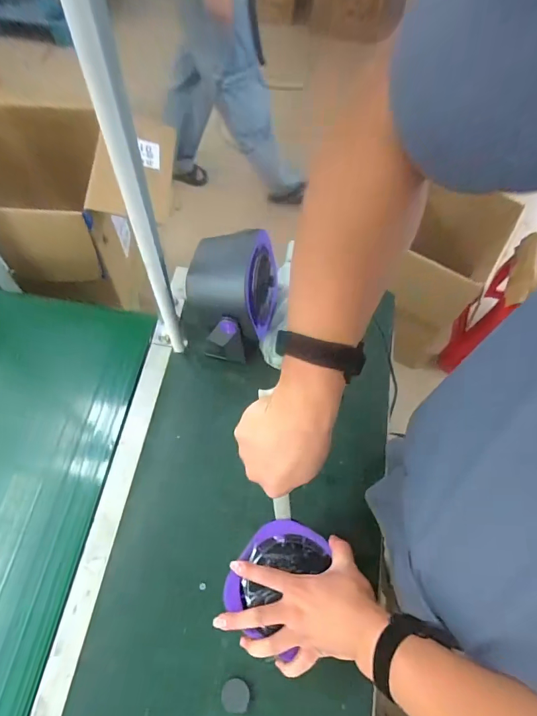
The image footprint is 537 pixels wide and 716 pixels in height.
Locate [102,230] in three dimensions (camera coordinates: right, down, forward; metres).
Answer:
(-0.377, -0.275, 0.931)

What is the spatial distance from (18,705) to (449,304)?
1.493 metres

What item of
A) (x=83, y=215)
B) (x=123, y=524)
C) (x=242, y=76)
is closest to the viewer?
(x=123, y=524)

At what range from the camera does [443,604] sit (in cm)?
32.6

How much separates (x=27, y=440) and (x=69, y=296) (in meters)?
0.403

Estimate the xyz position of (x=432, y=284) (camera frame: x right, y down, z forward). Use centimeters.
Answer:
(48.3, -19.9, 122.9)

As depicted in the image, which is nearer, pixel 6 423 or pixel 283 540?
pixel 283 540

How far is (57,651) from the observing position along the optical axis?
0.463 m

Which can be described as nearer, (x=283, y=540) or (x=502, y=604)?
(x=502, y=604)

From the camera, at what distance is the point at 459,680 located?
0.267 m

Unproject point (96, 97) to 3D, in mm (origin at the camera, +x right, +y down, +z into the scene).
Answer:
(-153, -222, 381)

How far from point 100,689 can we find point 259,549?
0.948 ft

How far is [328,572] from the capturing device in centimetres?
41.6

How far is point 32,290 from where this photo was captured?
3.294 feet

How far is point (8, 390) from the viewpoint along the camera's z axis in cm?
78.3

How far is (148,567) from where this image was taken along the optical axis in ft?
1.709

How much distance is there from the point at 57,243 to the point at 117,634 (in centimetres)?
83.2

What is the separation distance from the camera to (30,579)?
0.659 meters

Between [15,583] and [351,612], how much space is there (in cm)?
63.6

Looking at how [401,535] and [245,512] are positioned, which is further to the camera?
[245,512]

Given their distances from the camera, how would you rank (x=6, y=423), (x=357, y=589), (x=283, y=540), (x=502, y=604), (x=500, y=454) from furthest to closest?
(x=6, y=423)
(x=283, y=540)
(x=357, y=589)
(x=502, y=604)
(x=500, y=454)

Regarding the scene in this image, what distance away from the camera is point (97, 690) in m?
0.442

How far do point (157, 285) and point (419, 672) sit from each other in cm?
53.8
